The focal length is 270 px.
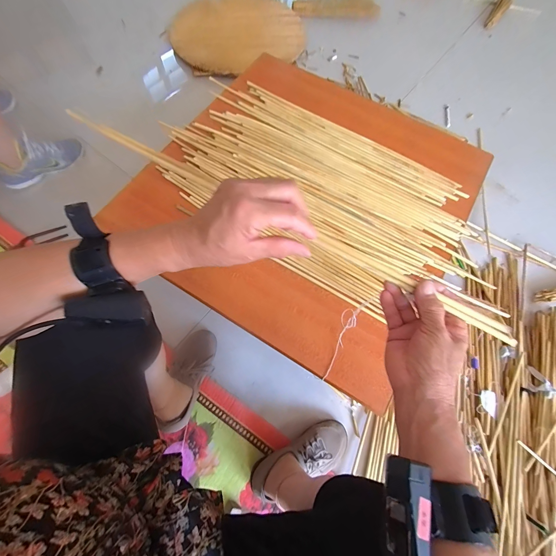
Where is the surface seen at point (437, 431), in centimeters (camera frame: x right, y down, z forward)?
(14.4, 13.9, 24.3)

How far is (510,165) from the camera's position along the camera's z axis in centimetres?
100.8

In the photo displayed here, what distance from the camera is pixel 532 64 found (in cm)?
121.1

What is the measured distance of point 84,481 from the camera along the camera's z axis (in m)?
0.26

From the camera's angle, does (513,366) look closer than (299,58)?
Yes

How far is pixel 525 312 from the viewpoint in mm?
792

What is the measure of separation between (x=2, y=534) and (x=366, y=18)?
1.87 meters

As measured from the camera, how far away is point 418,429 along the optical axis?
0.25 metres

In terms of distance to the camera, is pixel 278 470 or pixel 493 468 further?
pixel 493 468

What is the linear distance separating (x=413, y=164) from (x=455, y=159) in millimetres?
112

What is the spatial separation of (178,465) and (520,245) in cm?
109.8

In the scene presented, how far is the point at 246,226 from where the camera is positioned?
0.25 meters

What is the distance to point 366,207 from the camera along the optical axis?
0.62m

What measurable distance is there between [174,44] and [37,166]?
0.76 m

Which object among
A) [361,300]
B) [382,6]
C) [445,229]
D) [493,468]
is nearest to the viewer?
[361,300]

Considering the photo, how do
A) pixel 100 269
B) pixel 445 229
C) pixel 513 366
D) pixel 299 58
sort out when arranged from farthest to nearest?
pixel 299 58 > pixel 513 366 > pixel 445 229 > pixel 100 269

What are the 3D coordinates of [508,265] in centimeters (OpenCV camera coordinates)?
(71.4, -3.9, 83.8)

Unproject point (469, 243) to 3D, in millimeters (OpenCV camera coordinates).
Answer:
(597, -107, 842)

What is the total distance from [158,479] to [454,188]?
2.583ft

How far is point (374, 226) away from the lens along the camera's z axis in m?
0.60

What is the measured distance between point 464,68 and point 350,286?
127.6 centimetres

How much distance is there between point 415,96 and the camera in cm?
109.5
